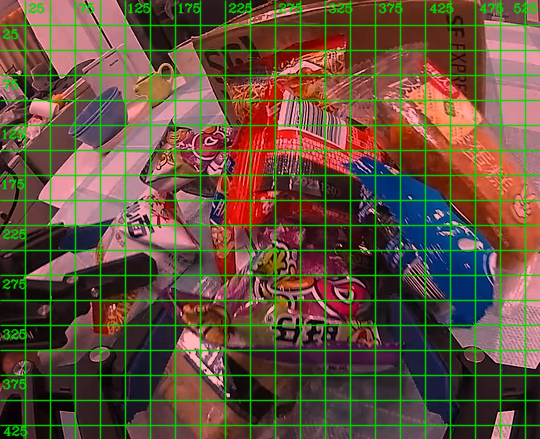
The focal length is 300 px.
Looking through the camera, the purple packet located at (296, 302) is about 107 mm away.
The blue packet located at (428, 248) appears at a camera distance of 88 mm.
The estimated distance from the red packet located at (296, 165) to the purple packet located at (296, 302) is 52 mm.
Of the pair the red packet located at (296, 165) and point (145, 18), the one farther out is point (145, 18).
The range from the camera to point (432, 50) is 127 mm.
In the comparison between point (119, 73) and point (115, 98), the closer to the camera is point (115, 98).
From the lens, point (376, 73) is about 128 mm away.
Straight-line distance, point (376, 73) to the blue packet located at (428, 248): 90 mm.
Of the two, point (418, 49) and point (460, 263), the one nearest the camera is point (460, 263).
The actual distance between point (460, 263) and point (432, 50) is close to 118 mm.
